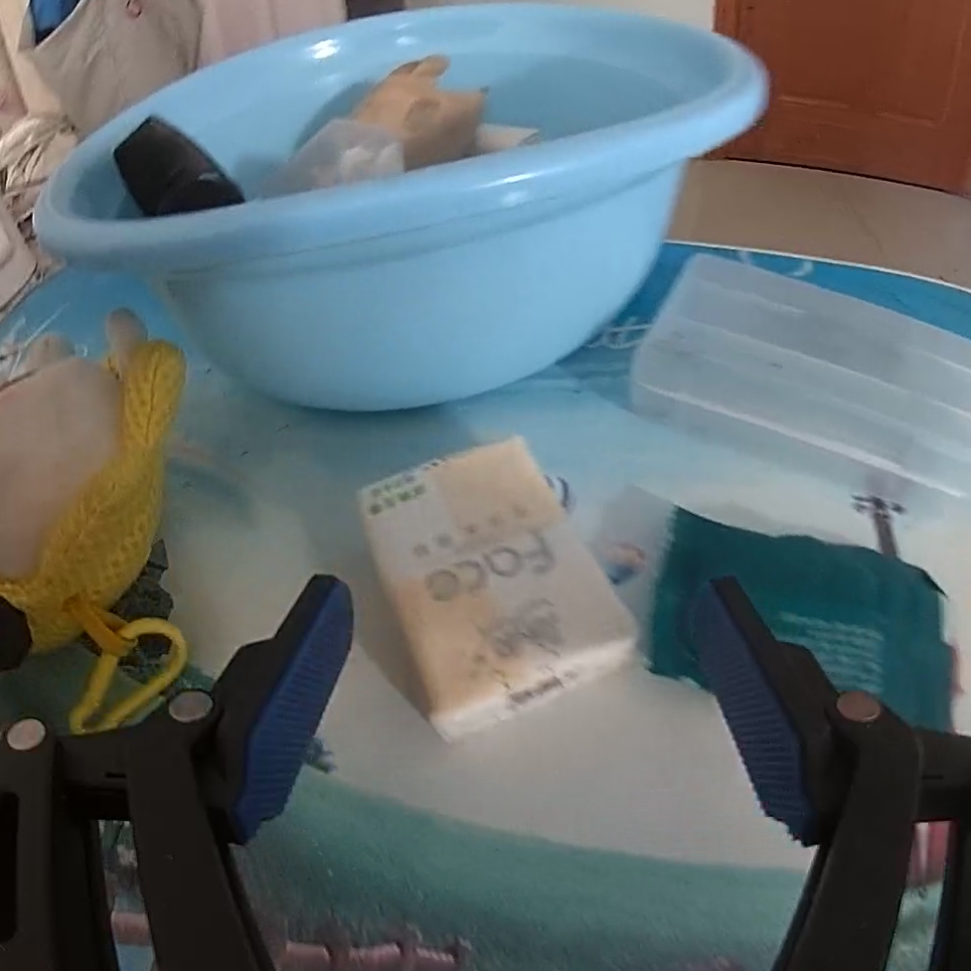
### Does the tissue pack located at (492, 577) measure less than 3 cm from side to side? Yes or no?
no

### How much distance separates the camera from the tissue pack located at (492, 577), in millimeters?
127

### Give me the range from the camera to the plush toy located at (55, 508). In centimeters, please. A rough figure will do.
10

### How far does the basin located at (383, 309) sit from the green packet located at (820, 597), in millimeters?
127

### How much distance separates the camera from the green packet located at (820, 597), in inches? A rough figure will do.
5

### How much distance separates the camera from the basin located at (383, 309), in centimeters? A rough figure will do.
14

